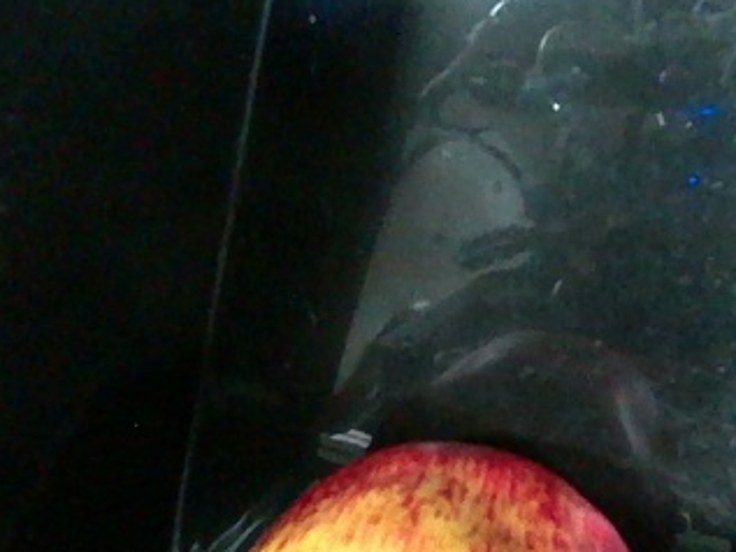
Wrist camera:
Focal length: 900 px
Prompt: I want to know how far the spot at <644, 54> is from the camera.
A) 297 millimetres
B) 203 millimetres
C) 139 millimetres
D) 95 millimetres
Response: C

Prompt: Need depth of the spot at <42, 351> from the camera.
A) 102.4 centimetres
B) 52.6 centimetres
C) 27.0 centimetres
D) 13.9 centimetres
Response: D

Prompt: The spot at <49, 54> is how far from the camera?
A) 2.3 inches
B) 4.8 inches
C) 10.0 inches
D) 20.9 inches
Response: B

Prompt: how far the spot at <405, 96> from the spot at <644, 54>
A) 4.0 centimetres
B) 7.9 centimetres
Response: A

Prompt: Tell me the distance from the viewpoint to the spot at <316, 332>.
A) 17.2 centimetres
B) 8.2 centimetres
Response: A

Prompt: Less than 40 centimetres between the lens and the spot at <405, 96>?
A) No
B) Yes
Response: B

